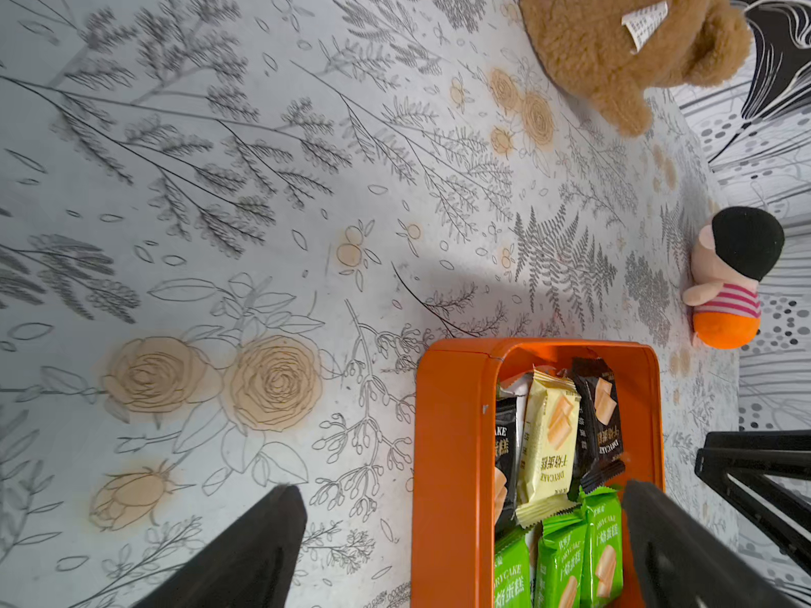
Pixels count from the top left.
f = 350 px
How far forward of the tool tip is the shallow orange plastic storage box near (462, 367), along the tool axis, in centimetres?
7.7 cm
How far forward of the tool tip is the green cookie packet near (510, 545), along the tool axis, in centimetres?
5.5 cm
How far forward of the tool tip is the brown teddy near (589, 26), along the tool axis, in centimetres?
24.3 cm
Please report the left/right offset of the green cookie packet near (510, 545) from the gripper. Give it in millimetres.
right 31 mm
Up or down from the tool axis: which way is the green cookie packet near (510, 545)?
down
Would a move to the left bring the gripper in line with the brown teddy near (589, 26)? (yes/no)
no
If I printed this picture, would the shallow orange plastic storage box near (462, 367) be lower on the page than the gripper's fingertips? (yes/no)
no
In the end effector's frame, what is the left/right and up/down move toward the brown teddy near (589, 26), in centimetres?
right 9.6 cm, up 14.1 cm
